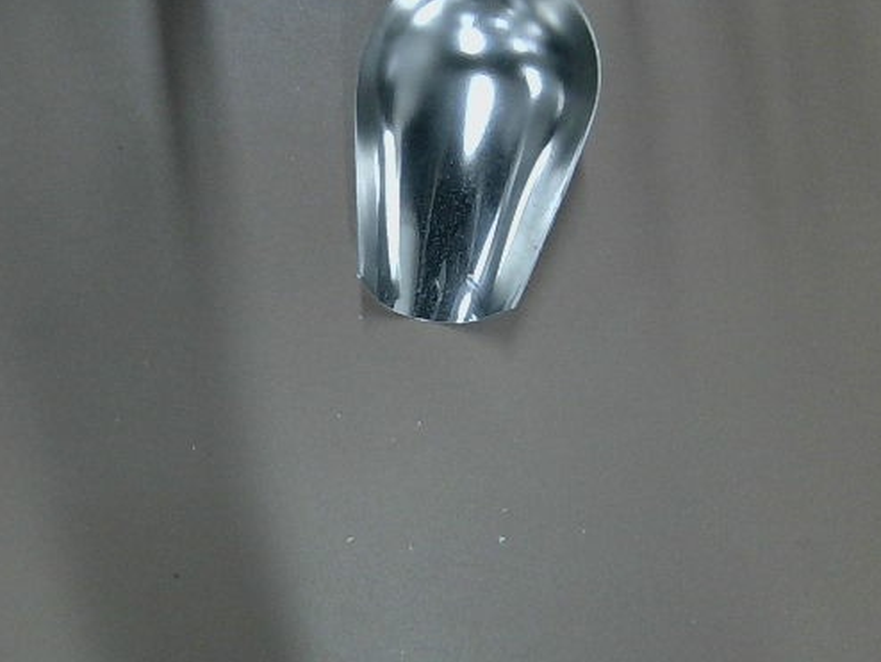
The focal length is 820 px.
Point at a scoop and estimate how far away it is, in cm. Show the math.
Pixel: (480, 70)
Opposite edges: (357, 102), (592, 112)
Span in pixels = √((592 − 357)² + (112 − 102)²) = 235 px
Physical span ≈ 9.5 cm
Distance from the camera = focal length × physical span ÷ span in pixels = 820 × 9.5 ÷ 235 = 33.1 cm
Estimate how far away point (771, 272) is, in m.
0.363
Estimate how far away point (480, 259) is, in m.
0.346
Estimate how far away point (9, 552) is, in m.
0.369
